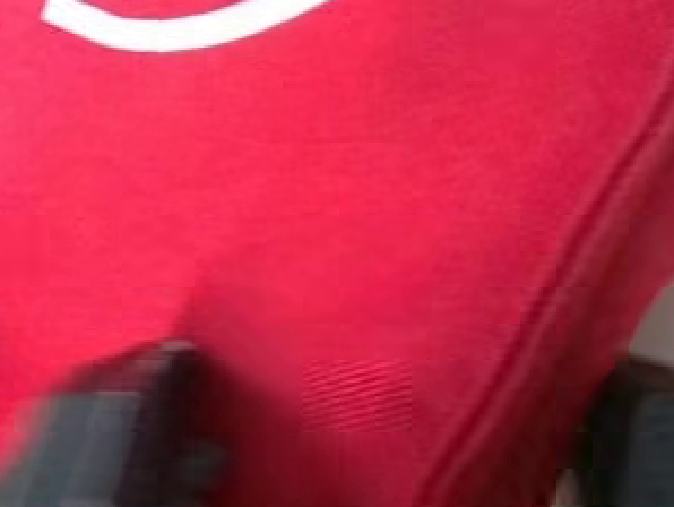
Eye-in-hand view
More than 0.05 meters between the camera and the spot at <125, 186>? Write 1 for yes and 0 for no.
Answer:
1
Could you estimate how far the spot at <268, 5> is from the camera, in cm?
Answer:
11.9
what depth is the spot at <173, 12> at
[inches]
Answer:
5.1
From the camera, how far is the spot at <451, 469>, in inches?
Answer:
2.9
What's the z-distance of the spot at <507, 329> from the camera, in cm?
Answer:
7.8
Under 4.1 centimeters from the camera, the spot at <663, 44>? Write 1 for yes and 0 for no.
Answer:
0
